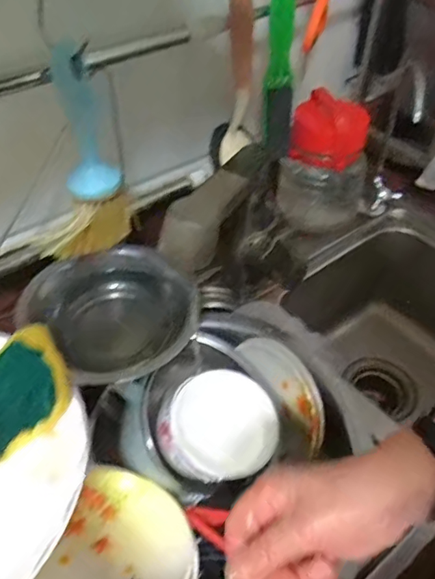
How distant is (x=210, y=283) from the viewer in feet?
2.138

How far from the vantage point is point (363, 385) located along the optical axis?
80.1 cm

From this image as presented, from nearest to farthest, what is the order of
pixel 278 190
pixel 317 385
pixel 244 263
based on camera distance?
1. pixel 317 385
2. pixel 244 263
3. pixel 278 190

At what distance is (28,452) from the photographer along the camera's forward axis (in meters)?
0.316

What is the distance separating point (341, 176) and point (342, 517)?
471 millimetres

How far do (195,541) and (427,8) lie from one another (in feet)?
2.367

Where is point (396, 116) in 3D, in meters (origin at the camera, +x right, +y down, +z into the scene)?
(0.261, -0.253, 0.727)

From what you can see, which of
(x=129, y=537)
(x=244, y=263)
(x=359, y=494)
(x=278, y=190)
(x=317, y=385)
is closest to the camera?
(x=359, y=494)

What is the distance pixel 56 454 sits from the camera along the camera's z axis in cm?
31.1

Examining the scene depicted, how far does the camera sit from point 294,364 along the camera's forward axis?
54.6cm

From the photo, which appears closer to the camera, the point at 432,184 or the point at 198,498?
the point at 198,498

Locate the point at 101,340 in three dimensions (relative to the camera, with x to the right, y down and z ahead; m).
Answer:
(-0.134, 0.059, 0.590)

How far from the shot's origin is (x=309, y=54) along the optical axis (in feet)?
2.075

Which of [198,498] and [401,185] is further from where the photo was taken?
[401,185]

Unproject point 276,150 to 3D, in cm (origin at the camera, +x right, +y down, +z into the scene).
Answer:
(7.9, -18.6, 66.7)

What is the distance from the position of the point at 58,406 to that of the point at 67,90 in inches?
10.30

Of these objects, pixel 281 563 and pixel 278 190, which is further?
pixel 278 190

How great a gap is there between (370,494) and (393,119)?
1.953ft

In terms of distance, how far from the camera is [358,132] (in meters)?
0.619

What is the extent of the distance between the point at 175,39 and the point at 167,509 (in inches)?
17.82

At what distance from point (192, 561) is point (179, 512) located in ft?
0.154

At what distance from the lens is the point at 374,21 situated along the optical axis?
71.3cm

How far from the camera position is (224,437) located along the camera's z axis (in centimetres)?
54.5
